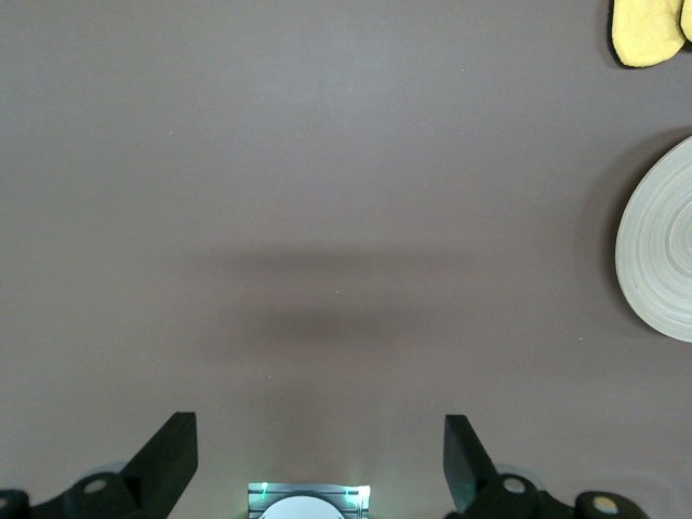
- the spot at pixel <616, 368> distance from lens: 62.4 cm
- the spot at pixel <366, 68> depth from viewpoint: 51.0 cm
- the spot at pixel <235, 216> distance from lens: 55.2 cm
- the spot at pixel <520, 253> distance from viewpoint: 57.5 cm
- point-to-point distance the spot at pixel <107, 38>–the spot at pixel <591, 34>: 58.6 cm
- the spot at pixel <616, 368> ↔ the spot at pixel <520, 253> distance: 24.3 cm
- the spot at pixel <107, 38> depth: 49.7 cm
